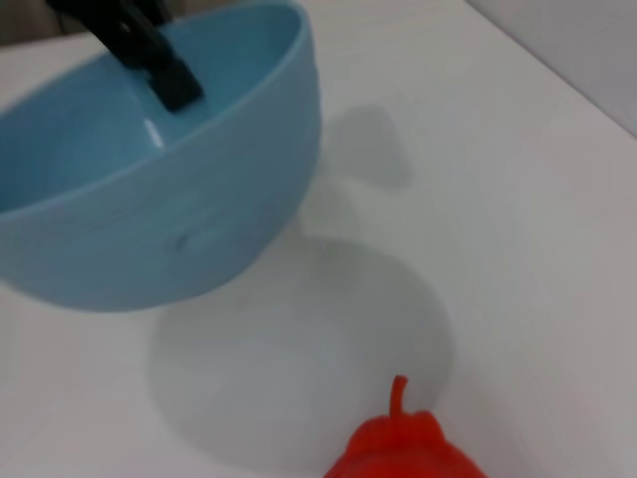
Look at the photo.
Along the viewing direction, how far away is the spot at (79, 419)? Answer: 277 millimetres
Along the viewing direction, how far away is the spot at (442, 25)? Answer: 539 millimetres
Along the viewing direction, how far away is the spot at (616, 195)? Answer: 378 millimetres
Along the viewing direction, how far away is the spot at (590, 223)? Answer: 361 millimetres
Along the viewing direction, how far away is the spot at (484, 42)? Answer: 517 millimetres
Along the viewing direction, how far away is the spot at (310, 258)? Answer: 344 millimetres
